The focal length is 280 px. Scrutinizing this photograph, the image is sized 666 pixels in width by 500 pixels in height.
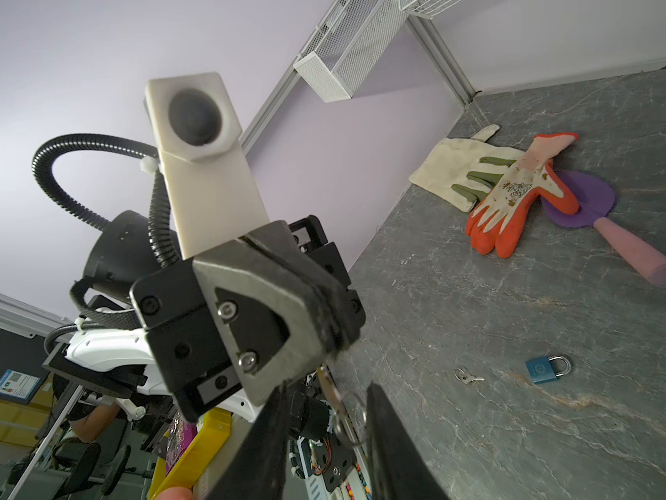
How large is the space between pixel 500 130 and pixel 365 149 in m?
0.297

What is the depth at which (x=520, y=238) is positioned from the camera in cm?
44.8

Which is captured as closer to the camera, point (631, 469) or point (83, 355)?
point (631, 469)

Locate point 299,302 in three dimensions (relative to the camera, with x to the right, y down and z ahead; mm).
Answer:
(-8, 12, 69)

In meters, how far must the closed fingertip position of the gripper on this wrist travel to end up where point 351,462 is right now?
0.472

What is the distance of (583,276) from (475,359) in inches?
6.60

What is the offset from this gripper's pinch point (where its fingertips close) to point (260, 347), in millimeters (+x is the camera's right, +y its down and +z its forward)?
(-27, -10, 20)

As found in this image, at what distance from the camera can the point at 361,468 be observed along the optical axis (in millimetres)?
464

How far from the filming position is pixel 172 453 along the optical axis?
82.1cm

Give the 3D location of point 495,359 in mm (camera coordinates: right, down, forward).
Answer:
(221, 139, 393)

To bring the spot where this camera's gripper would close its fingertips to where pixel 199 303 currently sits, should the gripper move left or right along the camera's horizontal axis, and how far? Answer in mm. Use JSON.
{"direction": "left", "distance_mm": 55}

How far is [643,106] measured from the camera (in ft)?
1.329

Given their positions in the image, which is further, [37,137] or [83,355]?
[37,137]

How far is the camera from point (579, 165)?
0.432 meters

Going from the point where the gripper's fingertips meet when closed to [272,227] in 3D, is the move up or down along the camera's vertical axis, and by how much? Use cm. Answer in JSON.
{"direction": "up", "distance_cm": 5.7}

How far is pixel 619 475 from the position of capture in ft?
0.887

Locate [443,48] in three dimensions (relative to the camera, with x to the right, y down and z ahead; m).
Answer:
(0.274, -0.469, 0.691)

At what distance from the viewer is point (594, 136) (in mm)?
438

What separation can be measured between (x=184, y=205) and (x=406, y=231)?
1.921 ft

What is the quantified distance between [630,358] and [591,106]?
385mm

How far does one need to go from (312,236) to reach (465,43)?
2.388ft

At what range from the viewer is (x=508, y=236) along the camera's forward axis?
1.451 ft

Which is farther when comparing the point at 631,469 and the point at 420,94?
the point at 420,94

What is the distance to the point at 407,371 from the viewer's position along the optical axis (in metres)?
0.483

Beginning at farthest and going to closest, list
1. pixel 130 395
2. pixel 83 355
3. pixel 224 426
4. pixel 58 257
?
pixel 224 426 > pixel 58 257 > pixel 130 395 > pixel 83 355

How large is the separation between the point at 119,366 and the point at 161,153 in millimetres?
344

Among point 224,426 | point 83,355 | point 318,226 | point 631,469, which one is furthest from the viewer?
point 224,426
